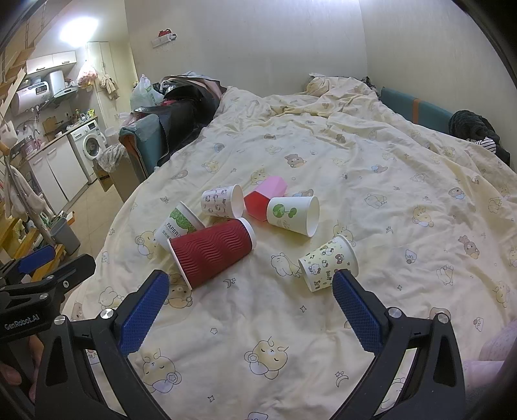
[request] Is the width of the big red ribbed cup under 4.7 centimeters?
[reply] nope
[request] Looking from the washing machine at (x=87, y=140) in the image, is the big red ribbed cup up or down?
[reply] down
[request] Relative to the washing machine at (x=87, y=140), is the big red ribbed cup on the left or the right in the image?
[reply] right
[request] To reach where the big red ribbed cup sits, must the washing machine at (x=87, y=140) move closer to the camera or farther from the camera?
[reply] closer
